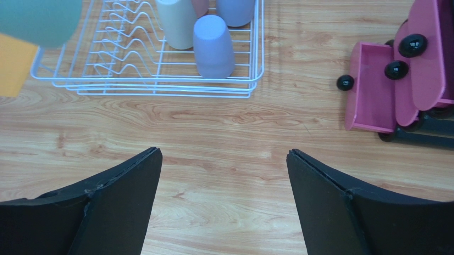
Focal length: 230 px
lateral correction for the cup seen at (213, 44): 17 millimetres to the left.
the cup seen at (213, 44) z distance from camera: 371 millimetres.
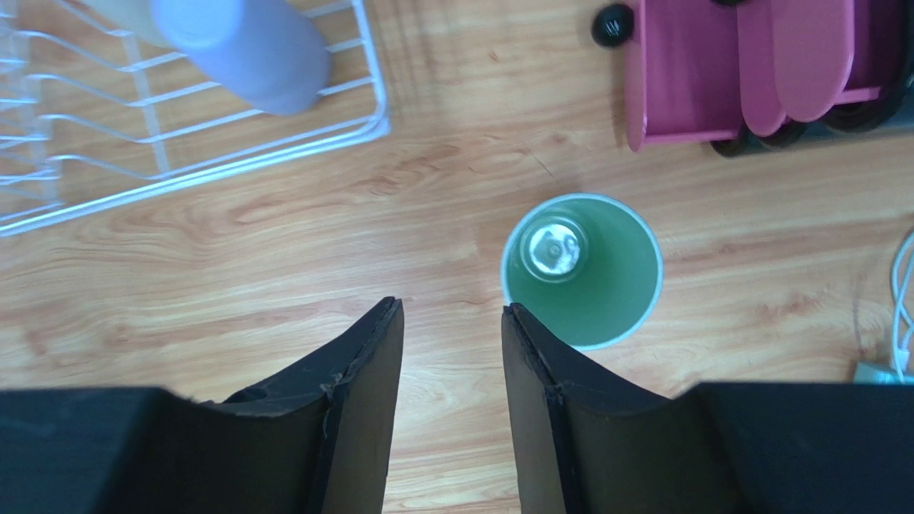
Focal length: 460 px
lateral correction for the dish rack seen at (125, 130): 289 millimetres to the left.
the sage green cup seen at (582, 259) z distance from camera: 377 millimetres.
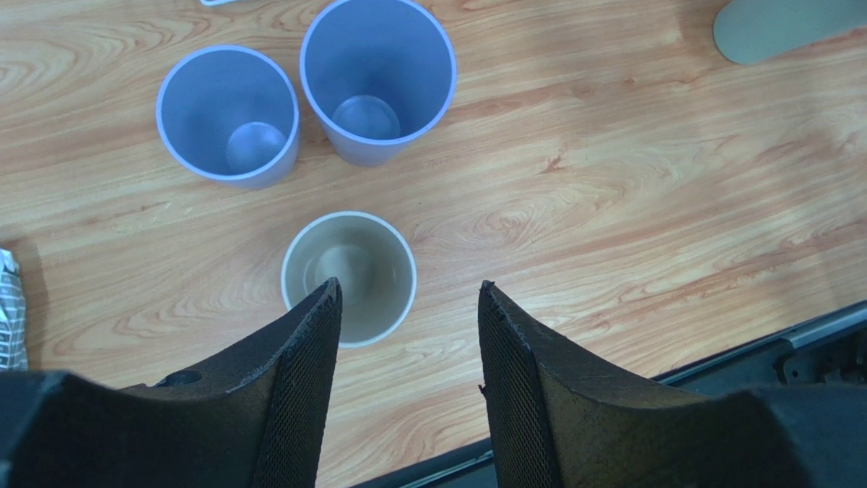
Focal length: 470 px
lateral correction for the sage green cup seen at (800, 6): 298 millimetres to the right.
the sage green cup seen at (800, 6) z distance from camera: 358 millimetres.
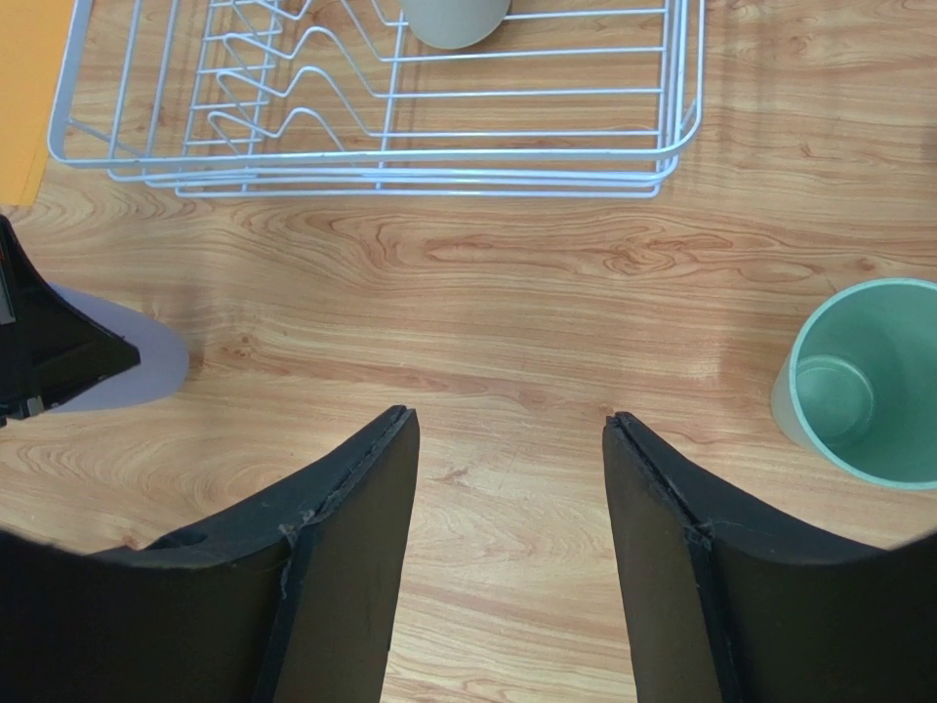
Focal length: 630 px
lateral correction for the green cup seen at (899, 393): 216 millimetres to the right.
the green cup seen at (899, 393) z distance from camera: 343 millimetres.
